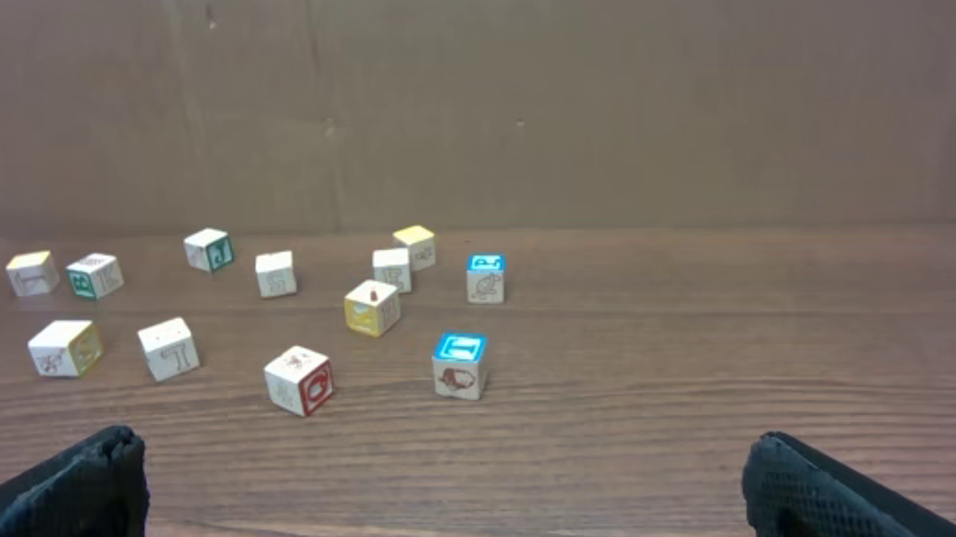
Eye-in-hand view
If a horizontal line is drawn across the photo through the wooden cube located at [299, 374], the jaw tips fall below it.
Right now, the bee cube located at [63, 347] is 0.43 meters from the gripper tips.
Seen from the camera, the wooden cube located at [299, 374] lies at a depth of 0.38 meters.
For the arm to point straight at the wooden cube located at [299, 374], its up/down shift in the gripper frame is 0.16 meters down.
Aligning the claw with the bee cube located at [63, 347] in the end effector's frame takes 0.28 meters left and 0.17 meters down.
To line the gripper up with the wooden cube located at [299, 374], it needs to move 0.10 meters left.
